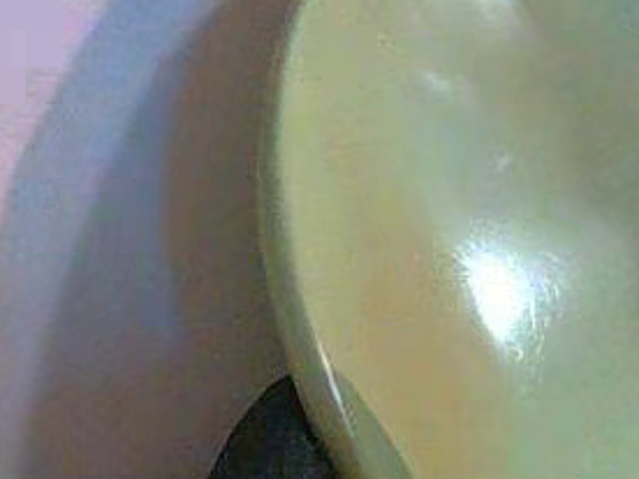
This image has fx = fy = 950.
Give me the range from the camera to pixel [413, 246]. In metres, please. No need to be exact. around 0.14 m
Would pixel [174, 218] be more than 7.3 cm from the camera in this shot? yes
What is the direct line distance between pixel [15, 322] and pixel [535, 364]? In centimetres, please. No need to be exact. around 8 cm
